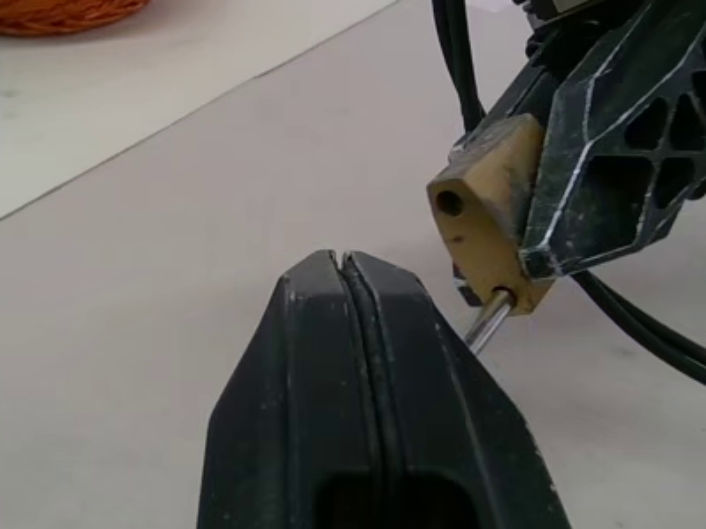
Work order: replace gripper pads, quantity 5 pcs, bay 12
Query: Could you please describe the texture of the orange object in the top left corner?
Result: It looks stringy, as though made of many thin strands.
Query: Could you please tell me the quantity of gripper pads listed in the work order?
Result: The work order lists a quantity of 5 pcs.
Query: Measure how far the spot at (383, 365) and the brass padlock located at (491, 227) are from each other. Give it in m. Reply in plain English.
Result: It comes to 0.04 m.
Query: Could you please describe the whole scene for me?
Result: A dark gripper with its fingers together points out over a pale surface. On the right, another dark mechanical gripper holds a brass-coloured block with a silvery rod coming out of it, and black cables run nearby. Part of an orange, stringy-looking object shows in the top left corner.
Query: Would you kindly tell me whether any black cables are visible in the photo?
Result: Yes, there are.
